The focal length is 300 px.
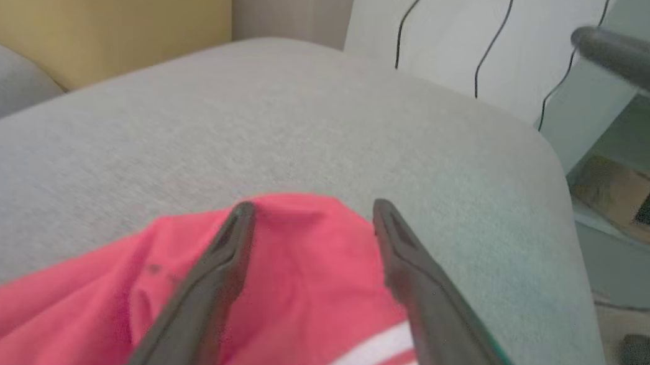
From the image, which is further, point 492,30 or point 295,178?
point 492,30

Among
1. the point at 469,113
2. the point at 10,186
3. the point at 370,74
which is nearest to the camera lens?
the point at 10,186

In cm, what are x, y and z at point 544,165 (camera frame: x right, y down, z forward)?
(23.4, -1.8, 32.9)

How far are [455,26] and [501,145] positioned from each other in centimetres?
46.0

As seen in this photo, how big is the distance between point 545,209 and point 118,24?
0.55 m

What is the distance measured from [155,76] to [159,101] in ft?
0.25

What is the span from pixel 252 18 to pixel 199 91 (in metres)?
0.37

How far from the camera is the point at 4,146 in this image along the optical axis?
19.7cm

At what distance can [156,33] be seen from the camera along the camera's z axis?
0.46 meters

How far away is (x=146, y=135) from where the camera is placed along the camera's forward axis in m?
0.23

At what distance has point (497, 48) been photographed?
67.2cm

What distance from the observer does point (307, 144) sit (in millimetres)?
263

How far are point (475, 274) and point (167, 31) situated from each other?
53.7 cm

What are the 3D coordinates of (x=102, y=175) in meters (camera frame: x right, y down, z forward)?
(-0.143, -0.005, 0.187)

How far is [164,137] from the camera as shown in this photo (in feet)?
0.76

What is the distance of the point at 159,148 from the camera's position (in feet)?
0.72

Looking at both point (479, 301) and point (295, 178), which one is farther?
point (295, 178)

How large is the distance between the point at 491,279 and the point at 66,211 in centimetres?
25.9

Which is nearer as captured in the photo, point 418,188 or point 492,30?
point 418,188

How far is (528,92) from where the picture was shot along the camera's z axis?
71.0 centimetres

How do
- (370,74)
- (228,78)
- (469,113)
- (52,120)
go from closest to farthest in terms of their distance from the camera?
(52,120)
(228,78)
(469,113)
(370,74)

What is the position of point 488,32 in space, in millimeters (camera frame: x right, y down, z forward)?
(351, -324, 658)

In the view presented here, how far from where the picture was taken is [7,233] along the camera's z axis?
144 millimetres
